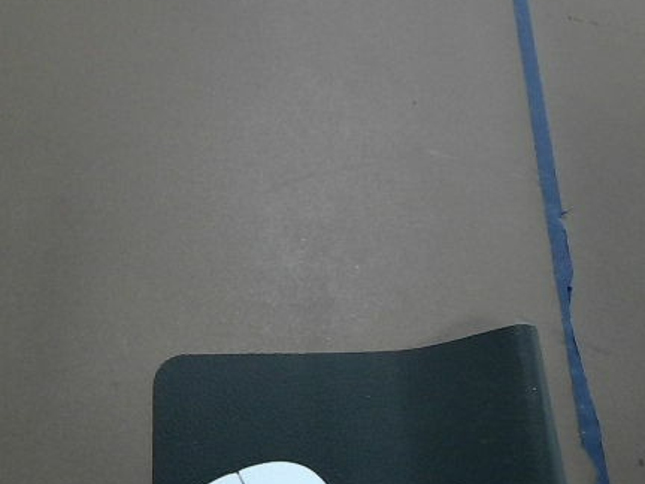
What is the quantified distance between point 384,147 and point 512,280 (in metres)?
0.09

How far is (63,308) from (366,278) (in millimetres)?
124

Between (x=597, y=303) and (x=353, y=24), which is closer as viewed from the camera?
(x=597, y=303)

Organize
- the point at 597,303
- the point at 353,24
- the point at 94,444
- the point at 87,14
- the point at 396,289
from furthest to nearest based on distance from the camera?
the point at 353,24, the point at 87,14, the point at 597,303, the point at 396,289, the point at 94,444

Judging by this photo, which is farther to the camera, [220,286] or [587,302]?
[587,302]

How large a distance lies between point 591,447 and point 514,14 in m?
0.26

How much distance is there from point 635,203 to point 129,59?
263mm

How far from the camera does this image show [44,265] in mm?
272

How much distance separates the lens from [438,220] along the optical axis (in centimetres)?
32.6

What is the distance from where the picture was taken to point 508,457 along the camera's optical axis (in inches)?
10.07

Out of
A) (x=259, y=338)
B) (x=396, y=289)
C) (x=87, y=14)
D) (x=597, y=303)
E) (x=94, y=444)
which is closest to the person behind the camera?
(x=94, y=444)

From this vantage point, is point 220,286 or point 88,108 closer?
point 220,286

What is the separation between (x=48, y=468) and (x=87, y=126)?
14.9cm

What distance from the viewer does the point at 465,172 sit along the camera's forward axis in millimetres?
345

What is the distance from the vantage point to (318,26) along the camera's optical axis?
0.38 metres

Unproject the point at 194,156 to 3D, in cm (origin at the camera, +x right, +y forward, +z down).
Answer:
(-5.7, 31.5, -3.8)

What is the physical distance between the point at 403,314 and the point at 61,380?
139 mm

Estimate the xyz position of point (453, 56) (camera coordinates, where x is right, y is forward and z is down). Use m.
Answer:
(0.071, 0.386, -0.101)

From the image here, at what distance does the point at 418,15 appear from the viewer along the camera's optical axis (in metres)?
0.40

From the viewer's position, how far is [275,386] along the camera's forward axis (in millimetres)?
266

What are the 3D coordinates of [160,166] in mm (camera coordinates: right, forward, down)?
(-71, 308, -33)

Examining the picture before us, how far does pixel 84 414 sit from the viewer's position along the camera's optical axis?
0.25 m

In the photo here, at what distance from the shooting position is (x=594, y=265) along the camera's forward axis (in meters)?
0.33
